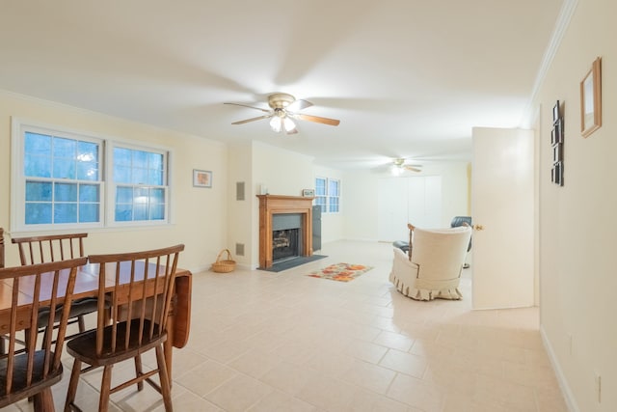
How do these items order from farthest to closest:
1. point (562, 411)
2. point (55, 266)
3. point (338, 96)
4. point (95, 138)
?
point (95, 138)
point (338, 96)
point (562, 411)
point (55, 266)

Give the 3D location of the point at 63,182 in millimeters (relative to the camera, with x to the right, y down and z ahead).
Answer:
(-2925, -276, 3668)

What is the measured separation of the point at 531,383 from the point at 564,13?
235cm

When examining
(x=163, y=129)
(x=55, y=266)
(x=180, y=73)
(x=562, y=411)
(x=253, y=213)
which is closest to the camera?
(x=55, y=266)

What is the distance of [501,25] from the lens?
201cm

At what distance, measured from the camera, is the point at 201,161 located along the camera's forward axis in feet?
17.5

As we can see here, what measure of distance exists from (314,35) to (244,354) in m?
2.44

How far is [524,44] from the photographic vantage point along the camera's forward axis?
2.24 metres

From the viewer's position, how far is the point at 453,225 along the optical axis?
6.18 meters

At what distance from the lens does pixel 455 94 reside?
3197 millimetres

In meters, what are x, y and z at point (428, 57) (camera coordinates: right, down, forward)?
(0.95, -1.18, 2.44)

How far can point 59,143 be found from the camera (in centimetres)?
365

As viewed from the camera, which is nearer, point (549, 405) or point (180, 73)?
point (549, 405)

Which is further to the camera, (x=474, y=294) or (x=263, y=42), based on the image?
(x=474, y=294)

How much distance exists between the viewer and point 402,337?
9.07 feet

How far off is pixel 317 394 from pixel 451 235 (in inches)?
97.9

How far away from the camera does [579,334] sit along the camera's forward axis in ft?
5.57

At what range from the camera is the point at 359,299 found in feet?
12.7

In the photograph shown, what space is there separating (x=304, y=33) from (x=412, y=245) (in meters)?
2.84

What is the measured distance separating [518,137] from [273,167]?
156 inches

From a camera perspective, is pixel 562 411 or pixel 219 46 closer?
pixel 562 411

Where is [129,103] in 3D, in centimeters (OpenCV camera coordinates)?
(-205, -117, 353)

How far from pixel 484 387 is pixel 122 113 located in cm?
462
